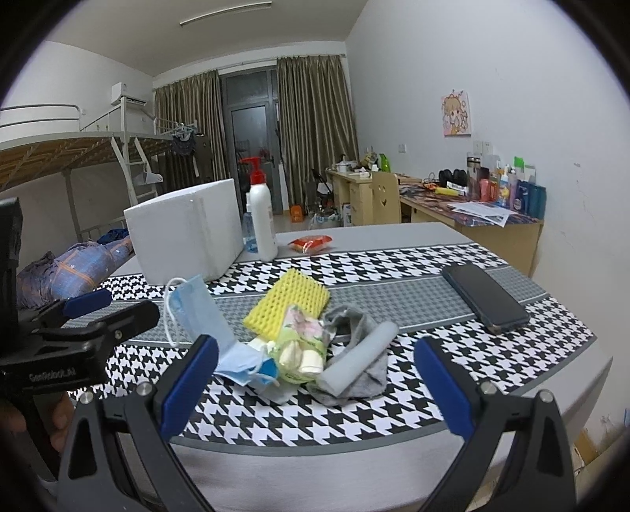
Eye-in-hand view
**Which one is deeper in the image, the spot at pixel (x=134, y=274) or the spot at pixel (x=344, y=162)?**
The spot at pixel (x=344, y=162) is more distant.

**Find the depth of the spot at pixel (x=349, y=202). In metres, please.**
Somewhere near 2.69 m.

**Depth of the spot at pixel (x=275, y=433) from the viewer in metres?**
It's 0.16 m away.

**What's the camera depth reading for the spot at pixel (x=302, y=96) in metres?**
About 3.10 m.

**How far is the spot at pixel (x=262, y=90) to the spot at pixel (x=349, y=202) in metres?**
They're about 2.55 m apart.

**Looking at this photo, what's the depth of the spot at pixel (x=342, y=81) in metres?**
Estimated at 3.02 m.

